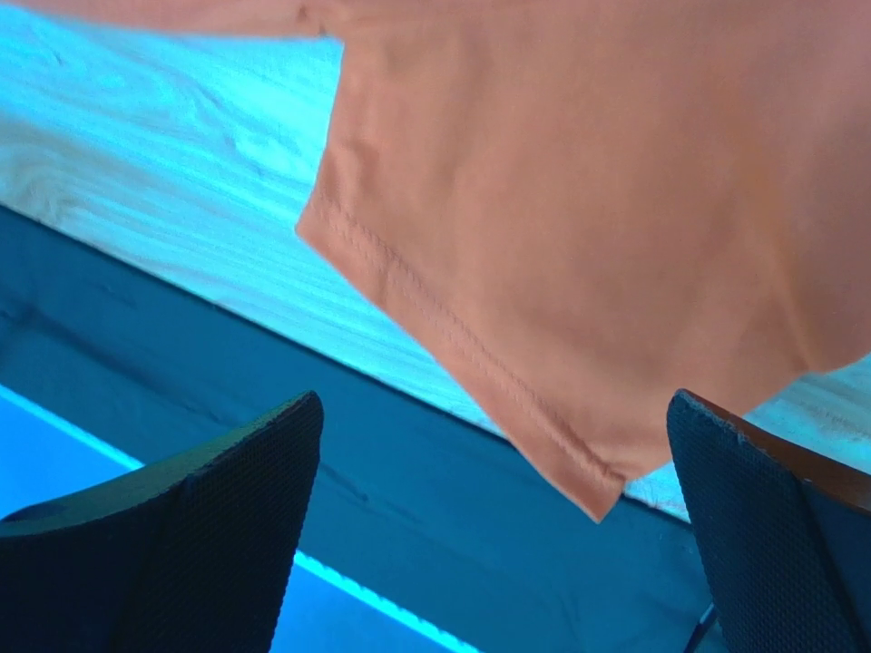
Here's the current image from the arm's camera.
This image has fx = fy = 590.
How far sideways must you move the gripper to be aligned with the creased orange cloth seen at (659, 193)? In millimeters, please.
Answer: Right 46 millimeters.
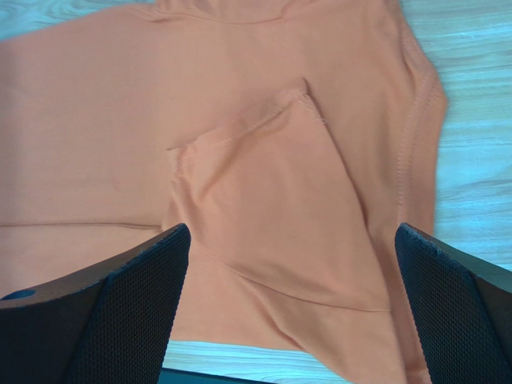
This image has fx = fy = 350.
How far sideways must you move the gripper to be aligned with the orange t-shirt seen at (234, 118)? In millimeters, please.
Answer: Left 54 millimeters.
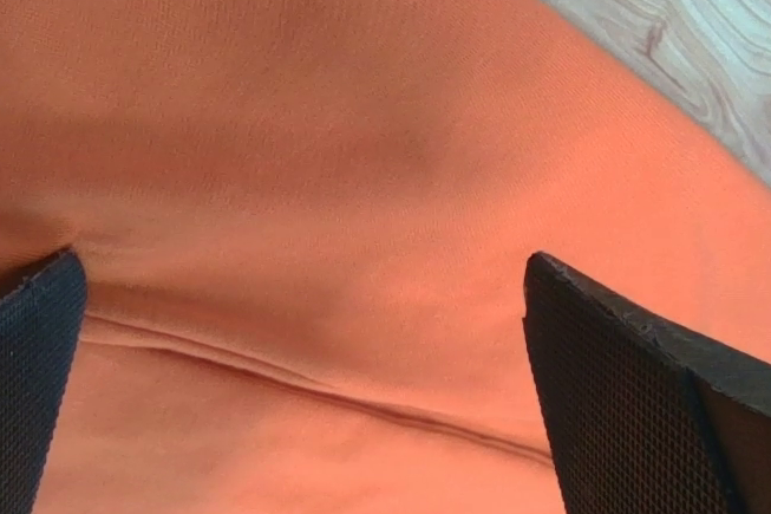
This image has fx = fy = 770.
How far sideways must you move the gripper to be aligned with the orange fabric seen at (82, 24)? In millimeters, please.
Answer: Left 36 millimeters.
